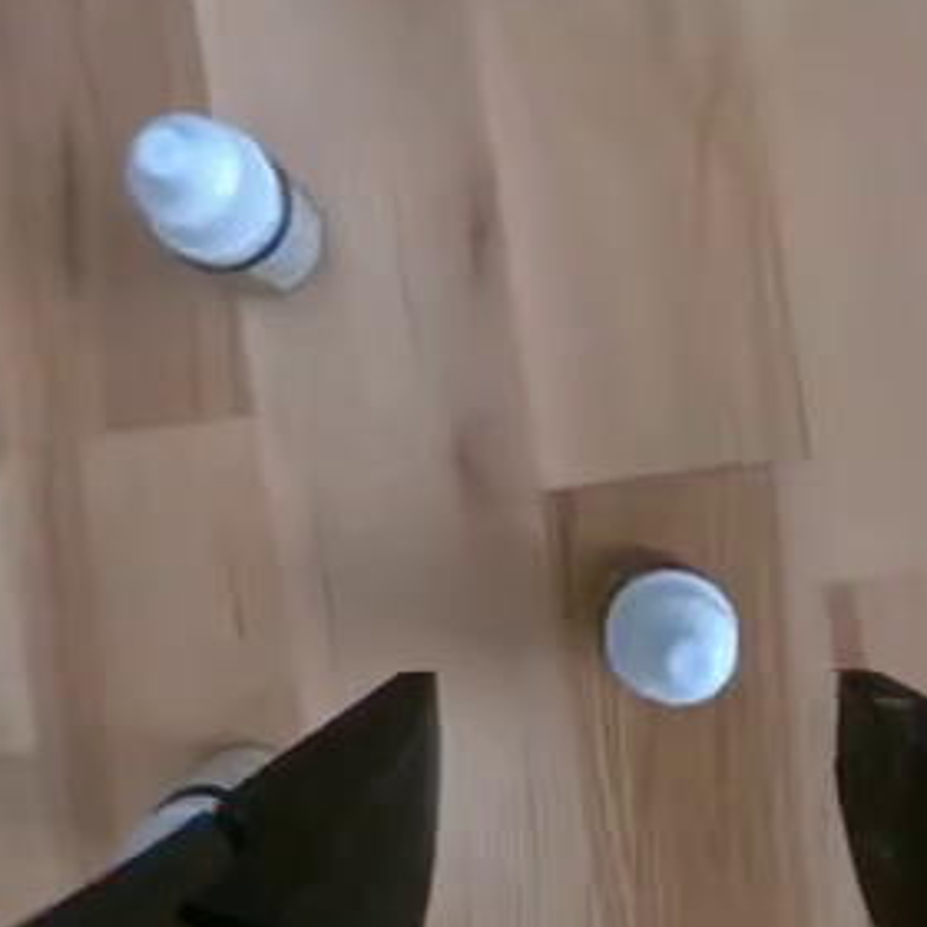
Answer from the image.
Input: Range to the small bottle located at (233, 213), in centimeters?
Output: The camera is 13.5 centimeters from the small bottle located at (233, 213).
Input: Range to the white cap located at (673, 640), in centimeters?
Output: The camera is 14.1 centimeters from the white cap located at (673, 640).
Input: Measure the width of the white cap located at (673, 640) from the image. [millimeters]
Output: Best guess: 17 millimeters.
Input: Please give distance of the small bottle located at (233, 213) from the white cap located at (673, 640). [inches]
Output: I'd say 3.1 inches.
